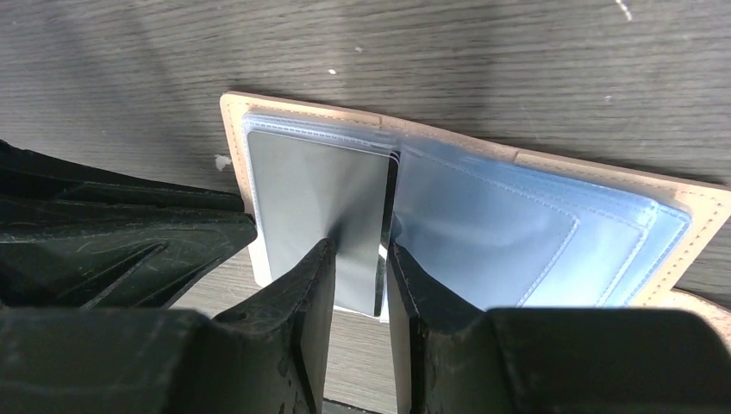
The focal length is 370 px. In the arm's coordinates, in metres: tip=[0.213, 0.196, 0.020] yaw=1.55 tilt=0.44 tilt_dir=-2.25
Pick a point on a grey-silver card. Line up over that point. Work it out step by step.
Grey-silver card: pixel (314, 190)
Going straight down, the gripper lands at: (359, 250)
Gap right in the picture ≈ -0.018 m
Gap up in the picture ≈ 0.026 m
Picture right, in the arm's axes = (cos(yaw), sin(yaw)) = (cos(1.55), sin(1.55)) = (0.021, 1.000)
Picture up, in the arm's axes = (-sin(yaw), cos(yaw)) = (-1.000, 0.021)
Move = gap right * picture right + gap up * picture up = -0.018 * (0.021, 1.000) + 0.026 * (-1.000, 0.021) = (-0.026, -0.017) m
Target = tip + move = (0.213, 0.196) + (-0.026, -0.017) = (0.187, 0.179) m
Length of the move = sqrt((-0.026)^2 + (-0.017)^2) = 0.031 m
Lined up to begin with (within 0.02 m)? 0.031 >= 0.02, so no
